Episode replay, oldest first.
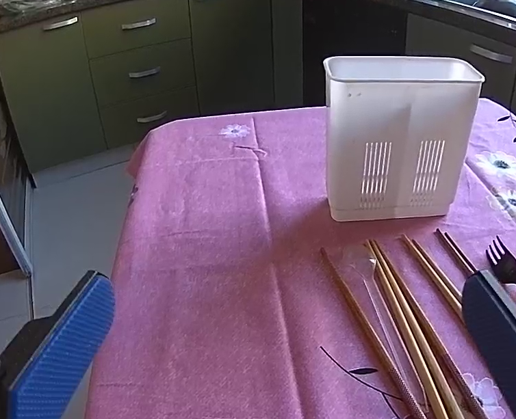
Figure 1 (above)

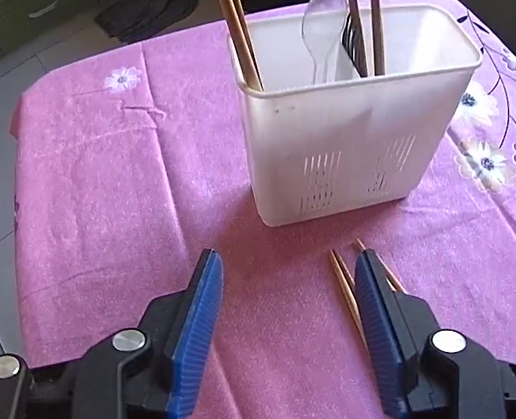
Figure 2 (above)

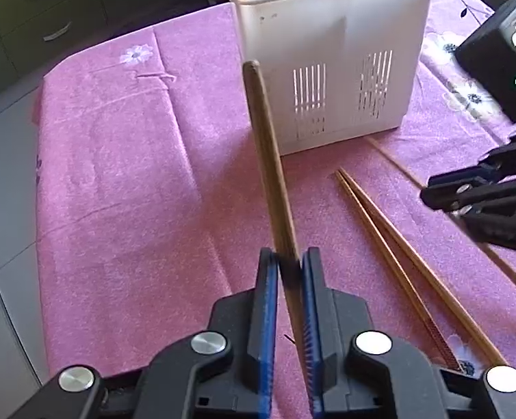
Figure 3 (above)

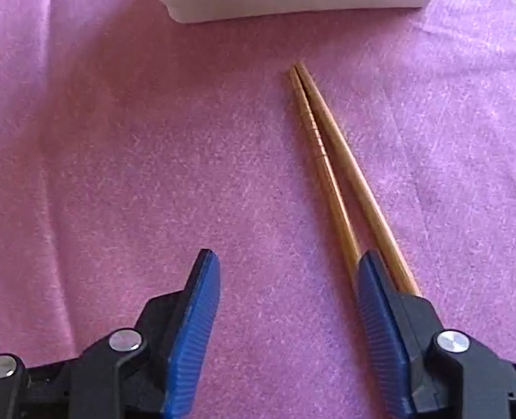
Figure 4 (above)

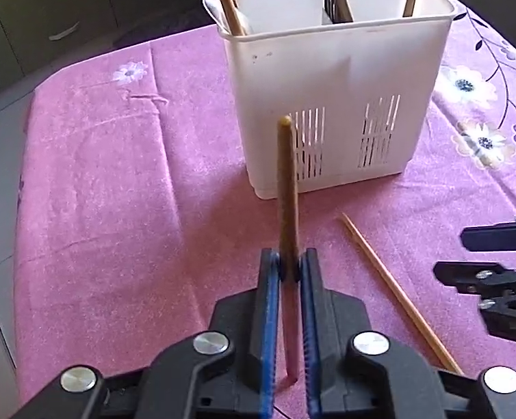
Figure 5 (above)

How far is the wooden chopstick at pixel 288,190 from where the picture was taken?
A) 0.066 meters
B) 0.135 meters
B
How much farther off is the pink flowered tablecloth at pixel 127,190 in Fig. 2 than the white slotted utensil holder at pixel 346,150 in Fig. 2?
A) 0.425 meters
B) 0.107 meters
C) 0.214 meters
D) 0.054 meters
B
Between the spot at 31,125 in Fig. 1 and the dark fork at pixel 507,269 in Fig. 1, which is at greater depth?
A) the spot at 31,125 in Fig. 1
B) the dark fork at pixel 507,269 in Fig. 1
A
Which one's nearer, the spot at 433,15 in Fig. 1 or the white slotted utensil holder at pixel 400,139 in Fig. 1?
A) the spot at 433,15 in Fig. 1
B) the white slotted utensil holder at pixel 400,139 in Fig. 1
B
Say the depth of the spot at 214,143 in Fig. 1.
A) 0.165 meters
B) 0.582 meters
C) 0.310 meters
B
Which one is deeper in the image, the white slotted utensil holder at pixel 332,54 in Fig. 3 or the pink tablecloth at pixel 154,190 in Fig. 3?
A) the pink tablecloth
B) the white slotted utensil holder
A
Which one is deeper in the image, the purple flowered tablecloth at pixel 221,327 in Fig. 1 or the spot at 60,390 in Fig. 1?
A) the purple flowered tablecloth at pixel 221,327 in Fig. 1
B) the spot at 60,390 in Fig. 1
A
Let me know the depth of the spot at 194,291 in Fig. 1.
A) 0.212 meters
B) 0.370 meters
B
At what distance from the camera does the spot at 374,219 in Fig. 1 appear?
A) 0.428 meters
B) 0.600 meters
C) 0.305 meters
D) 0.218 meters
A
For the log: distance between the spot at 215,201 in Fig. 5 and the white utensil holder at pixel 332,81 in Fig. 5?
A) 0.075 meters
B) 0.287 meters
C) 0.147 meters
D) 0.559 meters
C
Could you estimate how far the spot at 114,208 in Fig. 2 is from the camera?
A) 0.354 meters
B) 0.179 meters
A
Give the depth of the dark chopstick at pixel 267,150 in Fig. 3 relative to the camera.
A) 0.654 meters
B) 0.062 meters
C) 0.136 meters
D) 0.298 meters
C
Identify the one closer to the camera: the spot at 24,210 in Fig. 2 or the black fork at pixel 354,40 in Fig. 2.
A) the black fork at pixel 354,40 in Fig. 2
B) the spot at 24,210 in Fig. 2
A
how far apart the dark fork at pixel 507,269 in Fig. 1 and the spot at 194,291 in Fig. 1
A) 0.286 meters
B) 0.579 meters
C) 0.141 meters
A
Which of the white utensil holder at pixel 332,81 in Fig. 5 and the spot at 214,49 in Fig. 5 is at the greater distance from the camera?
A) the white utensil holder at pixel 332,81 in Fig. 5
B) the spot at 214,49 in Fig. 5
B
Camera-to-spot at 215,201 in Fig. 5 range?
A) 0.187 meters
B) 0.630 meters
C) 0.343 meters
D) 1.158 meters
C
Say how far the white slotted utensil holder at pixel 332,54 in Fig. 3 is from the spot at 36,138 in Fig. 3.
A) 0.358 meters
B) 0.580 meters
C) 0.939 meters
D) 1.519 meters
D
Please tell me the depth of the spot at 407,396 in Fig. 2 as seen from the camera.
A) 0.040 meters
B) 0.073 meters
B
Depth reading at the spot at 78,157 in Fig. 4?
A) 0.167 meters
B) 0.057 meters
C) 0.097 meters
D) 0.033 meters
A
